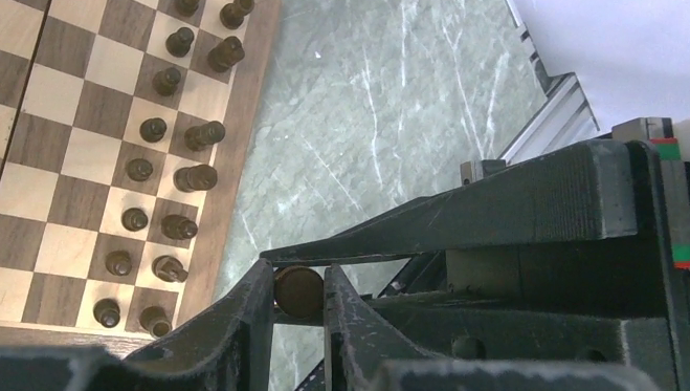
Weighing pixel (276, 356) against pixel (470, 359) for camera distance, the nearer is pixel (470, 359).
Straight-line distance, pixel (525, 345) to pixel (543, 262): three centimetres.
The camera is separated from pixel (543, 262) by thirteen centimetres.
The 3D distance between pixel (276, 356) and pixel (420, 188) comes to twenty-two centimetres.
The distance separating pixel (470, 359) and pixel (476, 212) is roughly four centimetres.
